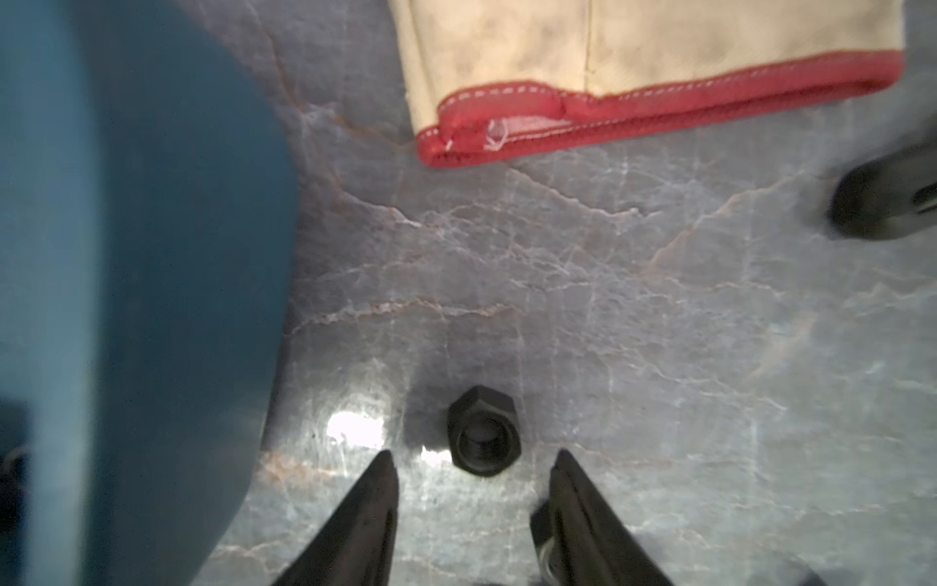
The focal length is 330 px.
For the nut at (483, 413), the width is 20 mm.
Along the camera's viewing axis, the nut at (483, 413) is 90 mm out.
